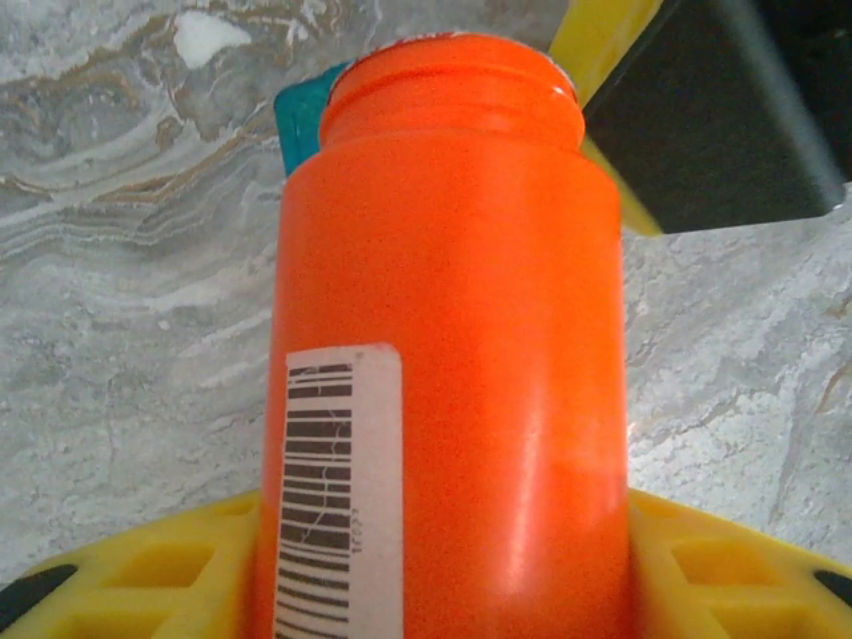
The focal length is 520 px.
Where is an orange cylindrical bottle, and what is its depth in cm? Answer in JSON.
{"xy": [447, 433], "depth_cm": 5.4}
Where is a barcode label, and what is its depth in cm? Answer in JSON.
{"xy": [338, 586], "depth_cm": 5.5}
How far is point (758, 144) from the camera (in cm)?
9.9
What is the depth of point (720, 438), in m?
0.179
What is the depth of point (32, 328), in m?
0.131
